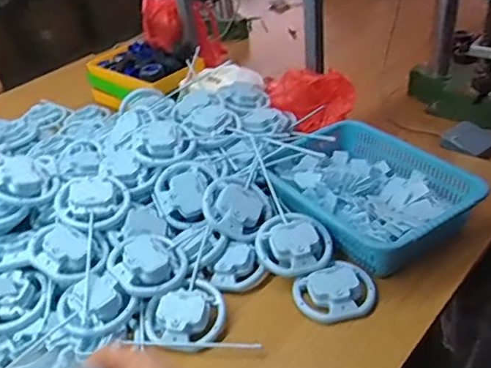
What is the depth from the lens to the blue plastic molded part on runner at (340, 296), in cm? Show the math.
Opposite edges: (291, 292), (377, 292)
True size across the view ≈ 11.2 cm
Size in pixels = 377 - 291 = 86 px
Focal length ≈ 530 px
Depth = focal length · true size / size in pixels = 530 · 11.2 / 86 = 69.0 cm
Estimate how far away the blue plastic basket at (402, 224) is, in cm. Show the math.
Opposite edges: (304, 134), (439, 244)
True size across the view ≈ 26.1 cm
Size in pixels = √((439 - 304)² + (244 - 134)²) = 174 px
Depth = focal length · true size / size in pixels = 530 · 26.1 / 174 = 79.5 cm
